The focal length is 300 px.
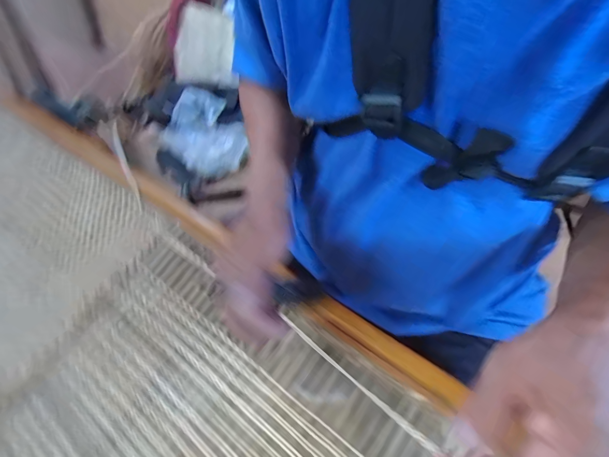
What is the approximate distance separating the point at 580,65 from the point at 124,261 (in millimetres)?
483

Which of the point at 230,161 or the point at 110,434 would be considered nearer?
the point at 110,434

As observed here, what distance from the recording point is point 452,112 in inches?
7.84

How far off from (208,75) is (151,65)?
1.192 feet

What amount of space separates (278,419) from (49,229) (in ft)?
1.36

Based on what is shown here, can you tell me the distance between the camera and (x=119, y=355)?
35.4 cm

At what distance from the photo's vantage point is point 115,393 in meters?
0.34

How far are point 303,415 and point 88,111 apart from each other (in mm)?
1064

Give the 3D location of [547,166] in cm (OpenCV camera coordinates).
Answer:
(16.5, -4.2, 20.3)

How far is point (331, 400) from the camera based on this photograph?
1.003 ft

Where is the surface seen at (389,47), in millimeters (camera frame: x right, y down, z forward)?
(54, -115, 190)

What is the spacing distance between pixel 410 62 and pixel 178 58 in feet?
2.84

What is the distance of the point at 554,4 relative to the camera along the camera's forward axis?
0.14m

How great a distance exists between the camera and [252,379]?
0.32m

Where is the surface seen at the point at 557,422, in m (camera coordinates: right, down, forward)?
(0.128, 0.098, 0.151)

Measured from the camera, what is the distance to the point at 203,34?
814mm

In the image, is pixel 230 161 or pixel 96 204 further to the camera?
pixel 230 161

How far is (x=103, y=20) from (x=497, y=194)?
4.610ft

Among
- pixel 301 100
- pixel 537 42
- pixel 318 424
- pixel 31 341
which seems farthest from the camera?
pixel 31 341

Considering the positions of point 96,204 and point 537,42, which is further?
point 96,204

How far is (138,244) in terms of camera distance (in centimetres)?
41.9

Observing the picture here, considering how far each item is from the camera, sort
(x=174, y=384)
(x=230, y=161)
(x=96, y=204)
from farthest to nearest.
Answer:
1. (x=230, y=161)
2. (x=96, y=204)
3. (x=174, y=384)

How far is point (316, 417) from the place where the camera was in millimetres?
299
